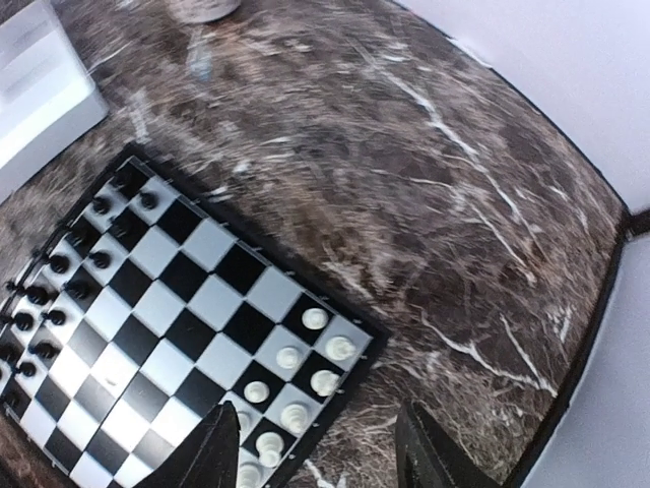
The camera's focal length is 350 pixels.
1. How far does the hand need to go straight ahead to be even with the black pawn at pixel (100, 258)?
Roughly 15.4 centimeters.
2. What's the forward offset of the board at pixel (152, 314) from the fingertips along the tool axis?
Roughly 13.4 centimeters.
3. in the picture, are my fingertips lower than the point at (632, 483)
No.
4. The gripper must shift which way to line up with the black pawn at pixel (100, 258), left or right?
Left.
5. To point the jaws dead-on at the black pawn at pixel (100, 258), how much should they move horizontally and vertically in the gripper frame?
17.6 centimeters left, then 2.9 centimeters down.
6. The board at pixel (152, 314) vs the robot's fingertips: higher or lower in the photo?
Higher.
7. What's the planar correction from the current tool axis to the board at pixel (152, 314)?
12.5 centimeters left, then 6.6 centimeters down.
